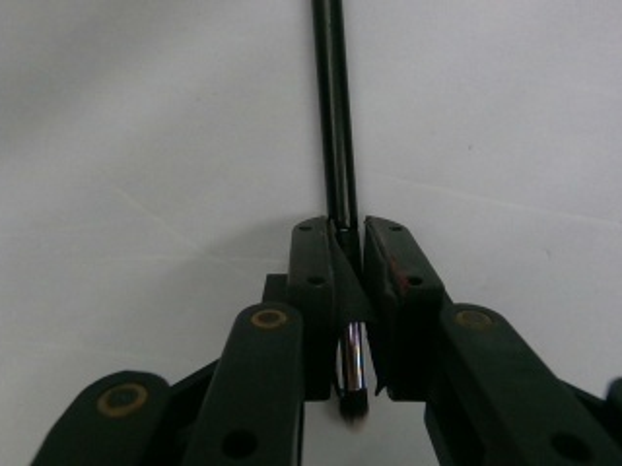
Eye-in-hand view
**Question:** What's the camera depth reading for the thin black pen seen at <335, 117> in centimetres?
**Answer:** 10.4

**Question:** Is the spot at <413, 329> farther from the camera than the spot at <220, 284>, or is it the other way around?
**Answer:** spot at <220, 284>

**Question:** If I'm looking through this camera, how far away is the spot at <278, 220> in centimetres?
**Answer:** 10.7

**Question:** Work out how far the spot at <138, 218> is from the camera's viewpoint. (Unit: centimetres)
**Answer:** 10.4

